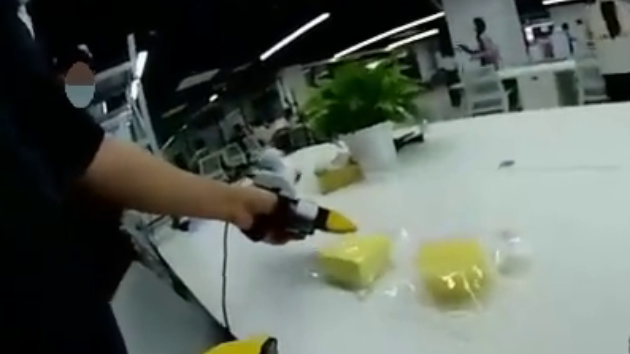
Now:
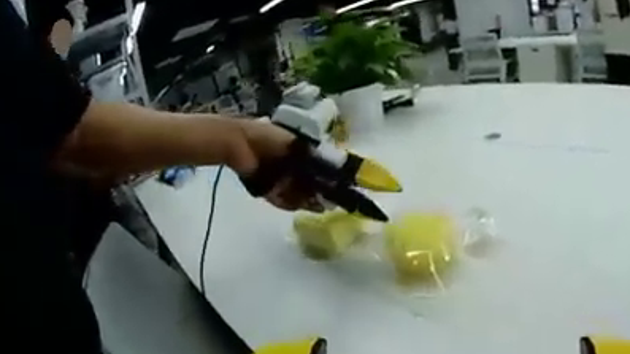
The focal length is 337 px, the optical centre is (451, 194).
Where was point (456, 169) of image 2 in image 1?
[475, 196]
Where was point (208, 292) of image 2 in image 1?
[233, 328]
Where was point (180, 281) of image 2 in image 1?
[203, 318]
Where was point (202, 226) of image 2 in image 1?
[218, 267]
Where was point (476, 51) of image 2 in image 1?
[477, 85]
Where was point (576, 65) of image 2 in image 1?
[577, 89]
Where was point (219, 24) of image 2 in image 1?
[221, 74]
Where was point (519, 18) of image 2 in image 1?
[516, 48]
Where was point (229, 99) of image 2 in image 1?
[235, 147]
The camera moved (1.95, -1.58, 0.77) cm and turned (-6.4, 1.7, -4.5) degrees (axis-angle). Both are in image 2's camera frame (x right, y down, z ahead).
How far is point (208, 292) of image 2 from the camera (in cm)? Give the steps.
Same point in image 1: (233, 328)
Lens distortion: too large to triangulate
Depth ≈ 37.8 cm
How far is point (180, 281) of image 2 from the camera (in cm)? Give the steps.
Same point in image 1: (203, 318)
Lens distortion: too large to triangulate
Depth ≈ 37.7 cm
